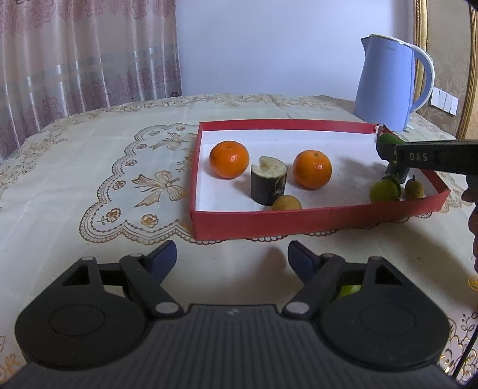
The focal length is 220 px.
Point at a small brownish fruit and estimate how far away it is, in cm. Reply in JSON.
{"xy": [414, 188], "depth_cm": 20.3}
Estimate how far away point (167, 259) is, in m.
0.122
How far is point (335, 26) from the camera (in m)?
0.761
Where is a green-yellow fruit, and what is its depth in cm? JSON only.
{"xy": [384, 190], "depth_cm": 19.1}
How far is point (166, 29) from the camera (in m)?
0.967
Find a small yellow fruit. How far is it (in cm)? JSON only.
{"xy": [287, 203], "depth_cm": 18.1}
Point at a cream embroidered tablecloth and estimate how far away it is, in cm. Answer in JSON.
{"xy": [105, 168], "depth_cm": 27.6}
